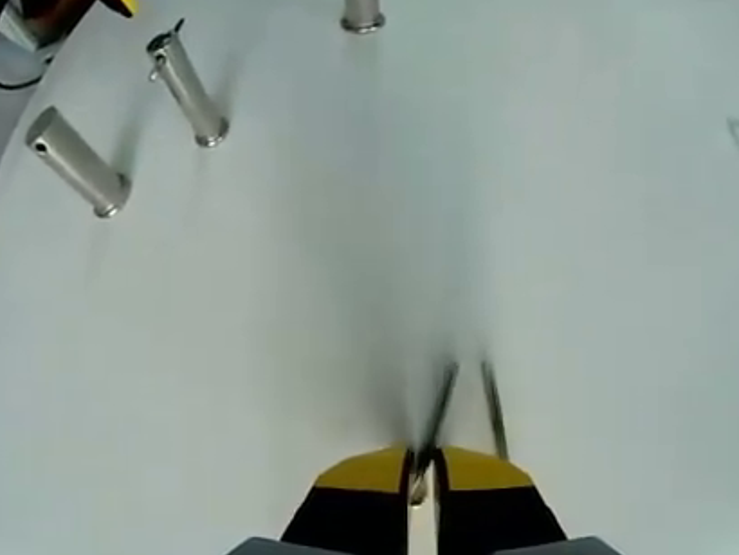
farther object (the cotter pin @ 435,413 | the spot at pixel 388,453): the cotter pin @ 435,413
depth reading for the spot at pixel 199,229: 15.4 cm
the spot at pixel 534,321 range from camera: 13.3 cm
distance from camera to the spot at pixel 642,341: 12.7 cm
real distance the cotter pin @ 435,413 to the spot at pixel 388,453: 2.8 cm
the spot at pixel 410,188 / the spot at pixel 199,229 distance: 9.2 cm
